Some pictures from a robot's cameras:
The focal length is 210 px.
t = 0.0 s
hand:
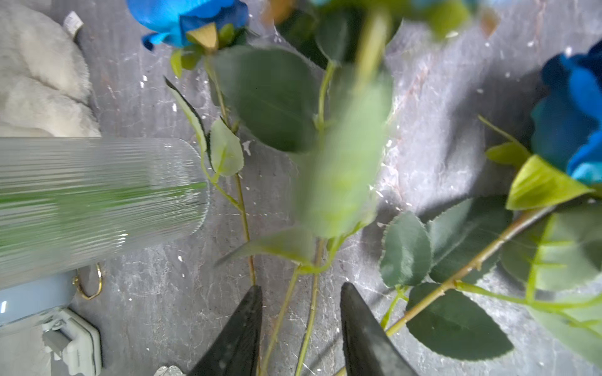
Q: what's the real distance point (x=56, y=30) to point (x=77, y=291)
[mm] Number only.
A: 328
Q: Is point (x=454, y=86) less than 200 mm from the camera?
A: yep
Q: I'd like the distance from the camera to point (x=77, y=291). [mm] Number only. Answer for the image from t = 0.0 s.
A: 313
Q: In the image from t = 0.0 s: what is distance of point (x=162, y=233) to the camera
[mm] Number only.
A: 173
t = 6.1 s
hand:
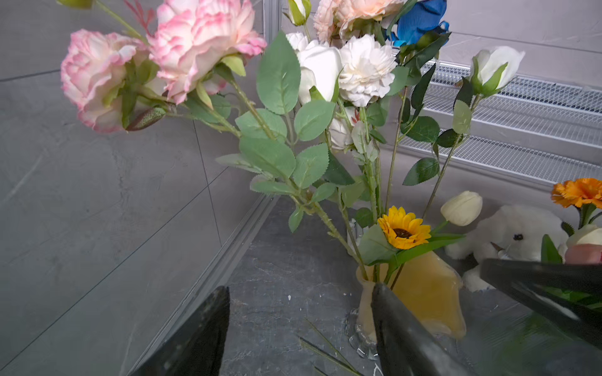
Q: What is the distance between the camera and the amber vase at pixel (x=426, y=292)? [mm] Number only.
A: 318
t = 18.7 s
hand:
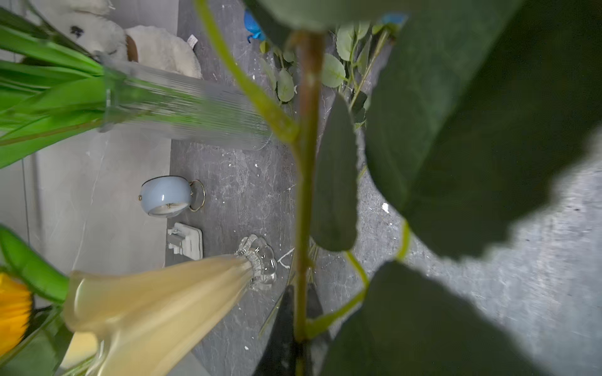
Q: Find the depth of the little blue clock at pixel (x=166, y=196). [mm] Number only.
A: 396
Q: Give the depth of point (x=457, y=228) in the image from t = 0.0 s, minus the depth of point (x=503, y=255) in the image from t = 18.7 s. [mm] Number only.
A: -82
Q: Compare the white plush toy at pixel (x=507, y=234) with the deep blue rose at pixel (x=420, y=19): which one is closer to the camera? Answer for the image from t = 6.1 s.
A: deep blue rose
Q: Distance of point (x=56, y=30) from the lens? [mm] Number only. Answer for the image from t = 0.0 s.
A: 238
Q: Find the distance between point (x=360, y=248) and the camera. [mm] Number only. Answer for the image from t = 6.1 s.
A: 280
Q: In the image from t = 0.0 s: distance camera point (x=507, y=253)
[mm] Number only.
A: 96
